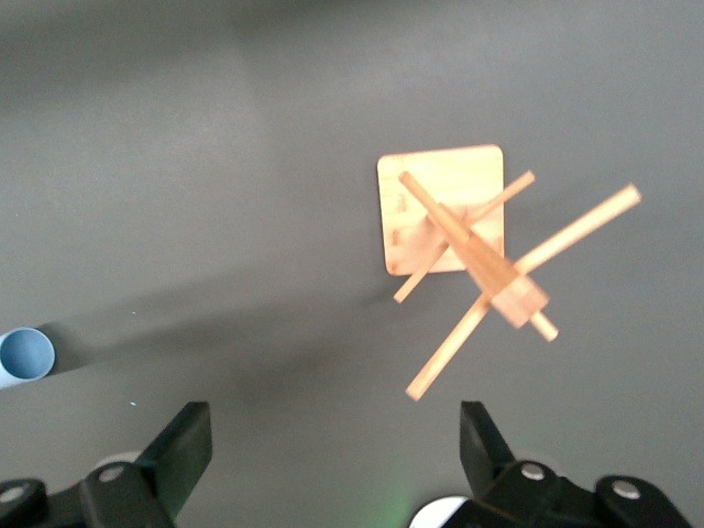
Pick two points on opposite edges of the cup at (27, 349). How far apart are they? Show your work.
True size ≈ 7.8 cm
Edge pixels: (27, 328), (27, 381)
Apparent size = 381 - 328 = 53 px
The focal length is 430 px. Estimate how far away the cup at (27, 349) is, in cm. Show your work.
Distance from the camera = focal length · true size / apparent size = 430 · 7.8 / 53 = 63.3 cm
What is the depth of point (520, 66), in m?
0.525
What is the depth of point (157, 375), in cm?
65.9
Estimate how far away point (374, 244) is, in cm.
59.2
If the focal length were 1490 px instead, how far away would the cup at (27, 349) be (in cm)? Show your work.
Distance from the camera = focal length · true size / apparent size = 1490 · 7.8 / 53 = 219.3 cm
